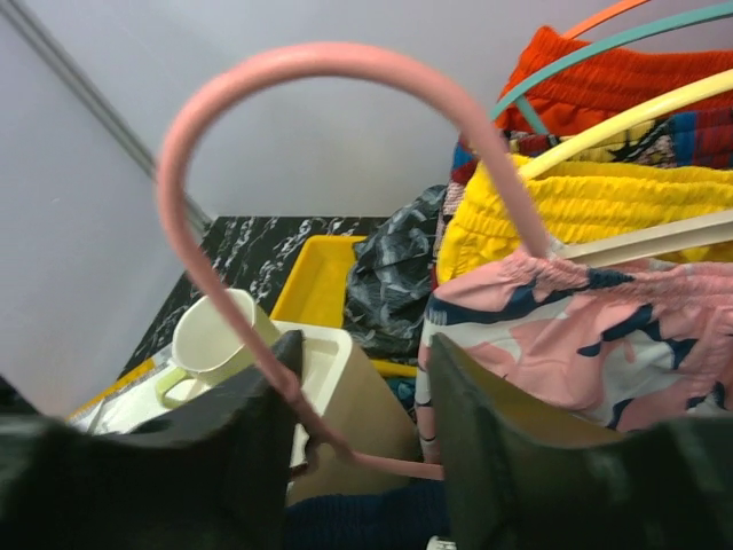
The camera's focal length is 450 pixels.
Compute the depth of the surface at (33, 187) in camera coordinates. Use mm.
around 800 millimeters
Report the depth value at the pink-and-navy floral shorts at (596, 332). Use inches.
around 9.4 inches
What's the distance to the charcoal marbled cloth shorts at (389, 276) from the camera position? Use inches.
around 27.1 inches
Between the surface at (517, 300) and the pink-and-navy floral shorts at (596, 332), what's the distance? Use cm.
around 4.6 centimeters
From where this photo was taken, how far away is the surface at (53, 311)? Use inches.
around 33.1 inches
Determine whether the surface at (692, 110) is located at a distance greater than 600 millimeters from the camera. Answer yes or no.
no
